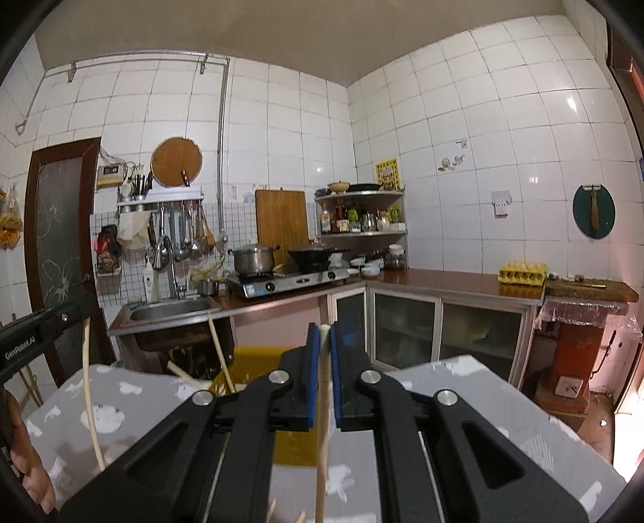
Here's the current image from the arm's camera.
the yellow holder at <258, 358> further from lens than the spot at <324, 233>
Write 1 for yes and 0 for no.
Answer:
0
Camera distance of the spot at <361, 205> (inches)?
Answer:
About 82.1in
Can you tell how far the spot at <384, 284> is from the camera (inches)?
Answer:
About 59.3in
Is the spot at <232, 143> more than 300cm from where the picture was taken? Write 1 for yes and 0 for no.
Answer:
0
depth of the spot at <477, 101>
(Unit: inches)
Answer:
About 49.0in
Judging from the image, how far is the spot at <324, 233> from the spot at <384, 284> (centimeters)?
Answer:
About 73.9cm
